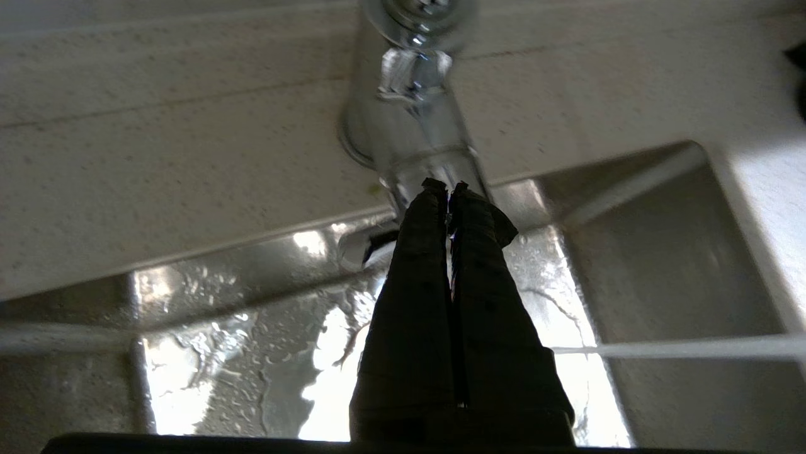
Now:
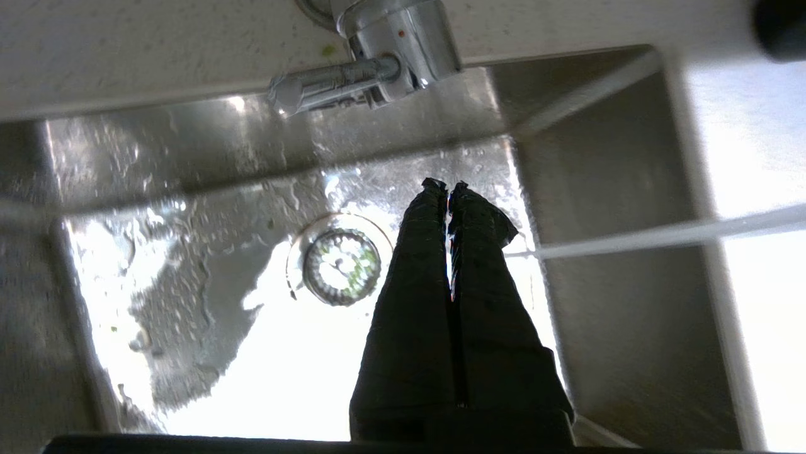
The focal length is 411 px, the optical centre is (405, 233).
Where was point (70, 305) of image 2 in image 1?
[141, 419]
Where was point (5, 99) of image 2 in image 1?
[106, 261]
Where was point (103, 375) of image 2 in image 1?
out of view
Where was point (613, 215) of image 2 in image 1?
[679, 308]
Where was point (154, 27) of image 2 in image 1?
[225, 186]
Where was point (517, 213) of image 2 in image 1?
[569, 299]
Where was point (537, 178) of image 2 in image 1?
[590, 268]
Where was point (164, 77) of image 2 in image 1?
[232, 228]
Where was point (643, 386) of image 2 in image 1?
out of view
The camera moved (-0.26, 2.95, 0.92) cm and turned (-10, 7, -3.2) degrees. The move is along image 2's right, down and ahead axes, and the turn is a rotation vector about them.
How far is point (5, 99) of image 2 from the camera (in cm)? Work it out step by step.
Same point in image 1: (106, 261)
Lens distortion: small
Corrected for the turn = (106, 261) rotated by (10, -7, 3.2) degrees = (19, 168)
Parallax in y = 168 - 99 = 69 px
Pixels from centre = 168 - 233 = -65 px
Depth = (focal length * move down - pixels from centre * move ahead) / parallax = (411 * 2.95 - (-65) * 0.92) / 69 = (1212.45 - (-59.8)) / 69 = 1272.25 / 69 = 18.4 cm
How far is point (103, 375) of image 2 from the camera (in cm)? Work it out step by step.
Same point in image 1: out of view, so can't triangulate
Depth ≈ 37.0 cm
